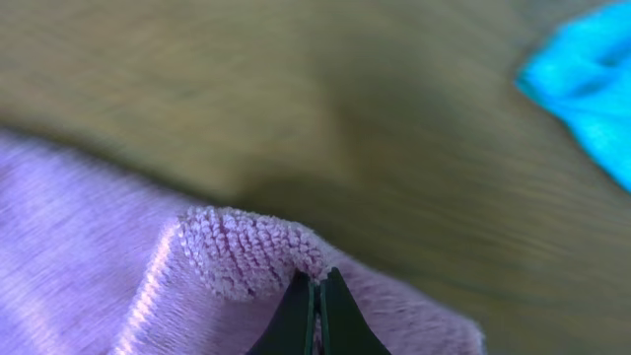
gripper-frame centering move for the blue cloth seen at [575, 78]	right by 17.9 centimeters, then up by 4.2 centimeters
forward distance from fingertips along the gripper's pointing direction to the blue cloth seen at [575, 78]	15.5 centimeters
